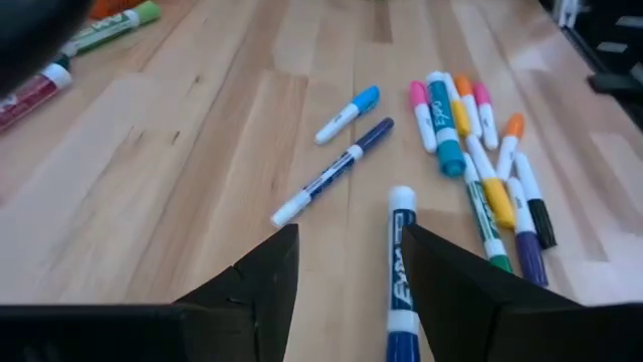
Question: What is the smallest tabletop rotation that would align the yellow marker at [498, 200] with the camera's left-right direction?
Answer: about 89 degrees

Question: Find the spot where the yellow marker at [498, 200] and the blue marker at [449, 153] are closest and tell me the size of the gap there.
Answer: about 1.1cm

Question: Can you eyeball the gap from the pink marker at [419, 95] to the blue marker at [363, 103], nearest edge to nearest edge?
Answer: about 3.0cm

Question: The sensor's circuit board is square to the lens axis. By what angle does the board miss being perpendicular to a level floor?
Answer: about 51 degrees

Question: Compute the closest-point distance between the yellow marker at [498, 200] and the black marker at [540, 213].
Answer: about 1.3cm

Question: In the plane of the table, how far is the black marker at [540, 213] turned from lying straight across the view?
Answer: about 81 degrees

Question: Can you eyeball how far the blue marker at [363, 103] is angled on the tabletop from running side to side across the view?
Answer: about 48 degrees

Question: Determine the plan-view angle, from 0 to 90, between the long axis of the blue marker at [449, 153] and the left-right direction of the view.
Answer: about 87 degrees

